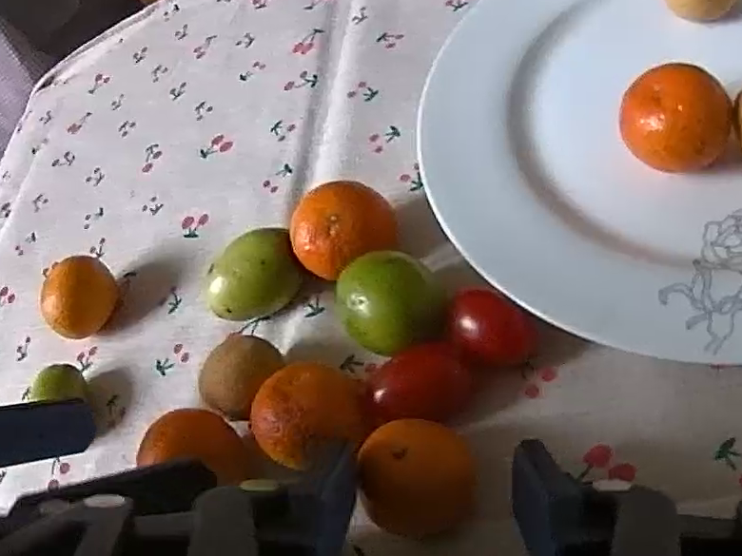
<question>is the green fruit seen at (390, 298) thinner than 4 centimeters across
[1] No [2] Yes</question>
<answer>[2] Yes</answer>
